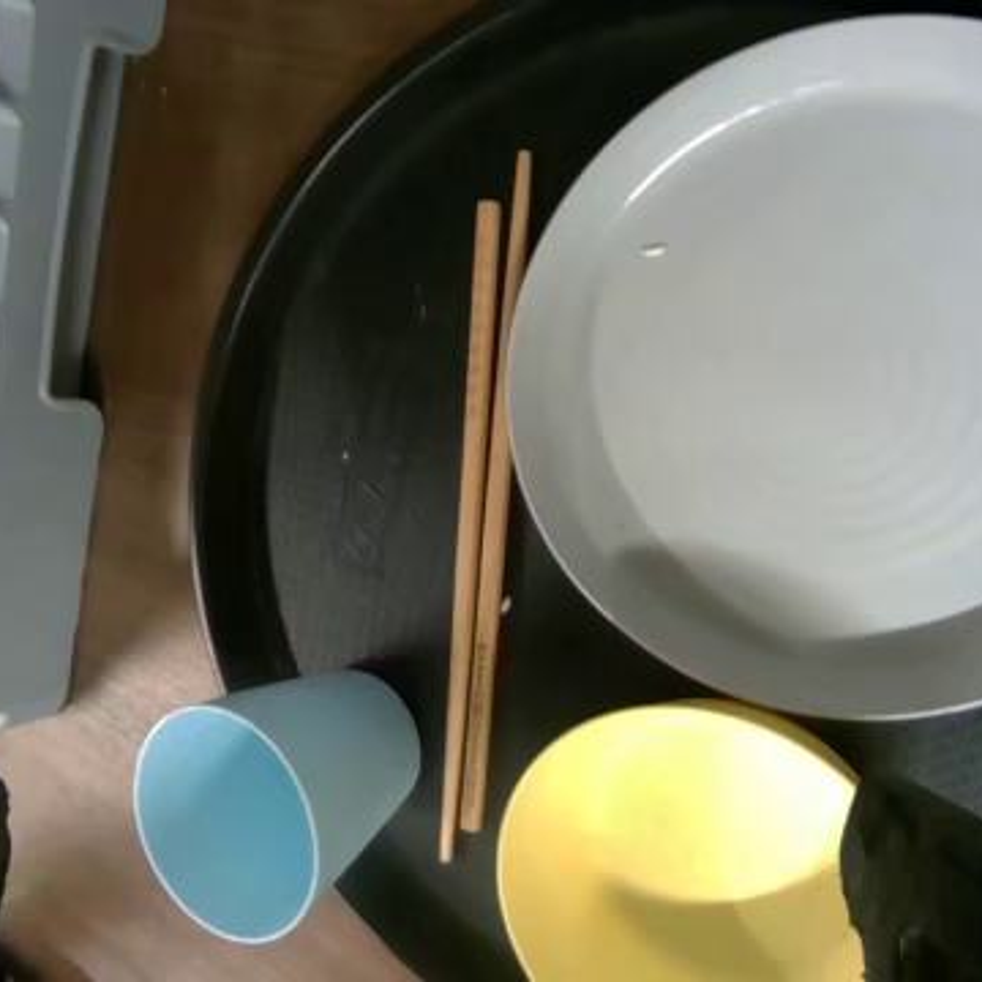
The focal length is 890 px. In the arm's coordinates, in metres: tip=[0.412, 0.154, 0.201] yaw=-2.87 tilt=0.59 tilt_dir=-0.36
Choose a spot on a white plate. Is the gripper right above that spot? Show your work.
White plate: pixel (893, 377)
Spot straight below the gripper: (736, 552)
Gap right in the image ≈ 0.041 m
Gap up in the image ≈ 0.054 m
Image right, in the arm's axes = (cos(yaw), sin(yaw)) = (cos(-2.87), sin(-2.87)) = (-0.963, -0.268)
Image up, in the arm's axes = (-sin(yaw), cos(yaw)) = (0.268, -0.963)
Move = gap right * image right + gap up * image up = 0.041 * (-0.963, -0.268) + 0.054 * (0.268, -0.963) = (-0.025, -0.063) m
New position = tip + move = (0.412, 0.154) + (-0.025, -0.063) = (0.387, 0.091) m
Length of the move = sqrt((-0.025)^2 + (-0.063)^2) = 0.068 m
Lined up (within 0.02 m)? 0.068 >= 0.02, so no
